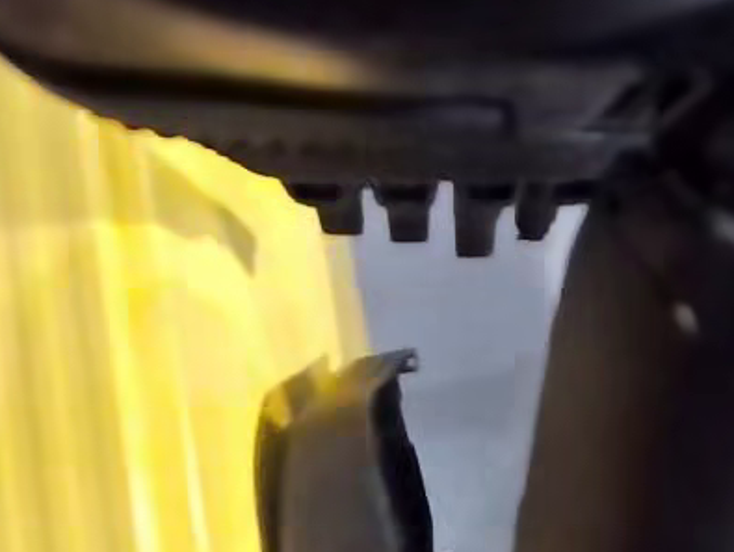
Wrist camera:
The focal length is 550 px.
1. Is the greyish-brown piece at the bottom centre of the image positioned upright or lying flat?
It is positioned upright.
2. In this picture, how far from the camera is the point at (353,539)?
0.098 m.
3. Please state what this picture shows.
The picture is a blurred close-up of a dark structure with a row of short, downward-pointing projections, seen with a bright yellow surface on the left and a pale grey background.
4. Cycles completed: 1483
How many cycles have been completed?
1483 cycles
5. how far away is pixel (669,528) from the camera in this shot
0.050 m.
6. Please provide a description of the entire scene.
A dark structure spans the top of the view, with several short, blunt projections hanging from its lower edge. A bright yellow surface with vertical streaks fills the left side, while a large dark brown form occupies the right. Between them, a greyish-brown piece with dark edges rises from the bottom in front of a pale grey background.
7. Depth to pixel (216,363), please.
0.097 m.
